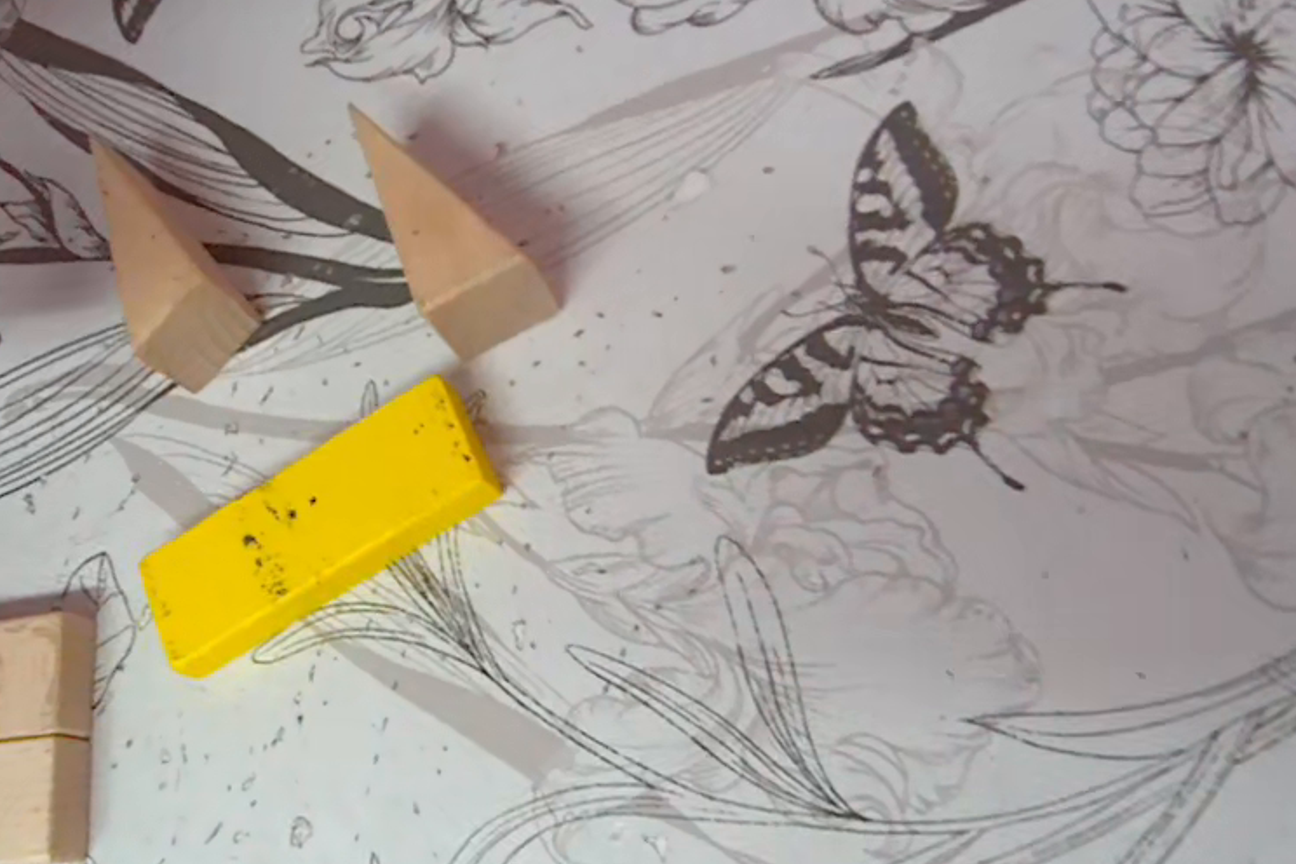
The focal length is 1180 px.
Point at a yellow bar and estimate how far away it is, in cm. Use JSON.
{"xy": [396, 478], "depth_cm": 28.0}
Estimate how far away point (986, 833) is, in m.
0.237
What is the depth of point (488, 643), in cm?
28.0
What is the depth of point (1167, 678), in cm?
23.3
